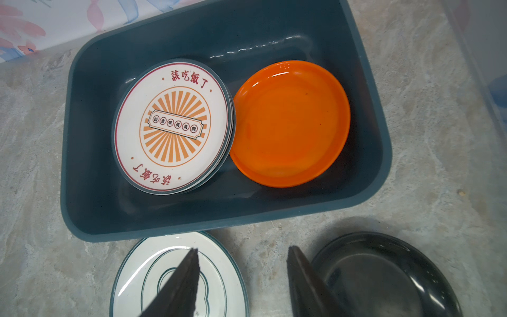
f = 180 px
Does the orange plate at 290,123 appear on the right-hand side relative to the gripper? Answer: Yes
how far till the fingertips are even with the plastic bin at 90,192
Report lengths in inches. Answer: Around 5.0 inches to go.
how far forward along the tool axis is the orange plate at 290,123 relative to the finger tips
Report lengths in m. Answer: It's 0.164 metres.
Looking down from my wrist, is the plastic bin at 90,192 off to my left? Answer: Yes
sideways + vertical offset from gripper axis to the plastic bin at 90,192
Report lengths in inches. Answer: Move 7.9 inches left and 2.1 inches down.
